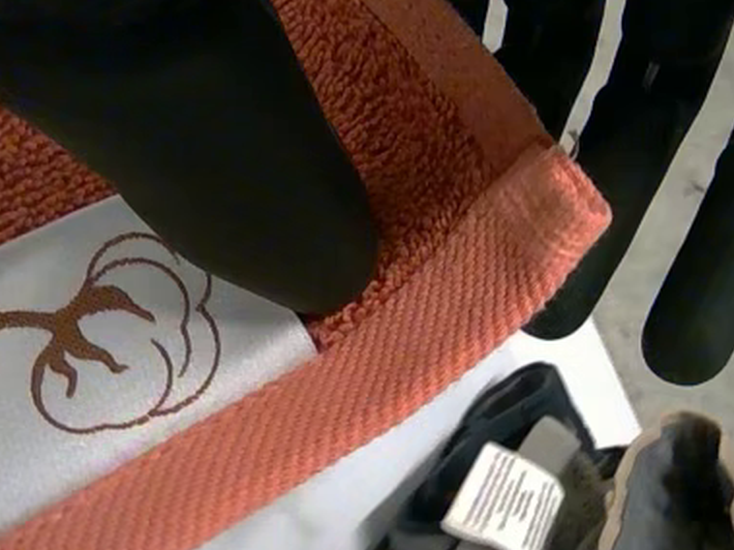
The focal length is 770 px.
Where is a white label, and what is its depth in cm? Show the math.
Location: (508, 502)
Opposite edges: (463, 483), (550, 526)
Span in pixels = √((550 - 463)² + (526 - 483)²) = 97 px
Physical span ≈ 3.0 cm
Distance from the camera = focal length × physical span / span in pixels = 770 × 3.0 / 97 = 23.8 cm
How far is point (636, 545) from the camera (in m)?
0.219
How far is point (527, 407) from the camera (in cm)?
31.2
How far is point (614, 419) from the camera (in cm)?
56.0
